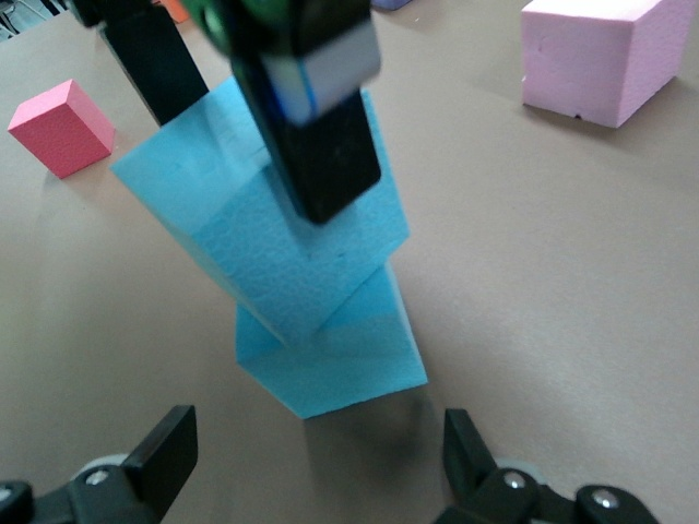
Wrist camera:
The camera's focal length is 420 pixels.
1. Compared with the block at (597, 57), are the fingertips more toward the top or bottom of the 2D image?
bottom
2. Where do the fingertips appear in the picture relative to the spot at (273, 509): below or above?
above
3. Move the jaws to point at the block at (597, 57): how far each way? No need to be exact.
right by 0.14m and up by 0.16m
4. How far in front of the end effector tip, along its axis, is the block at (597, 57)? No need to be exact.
0.08m
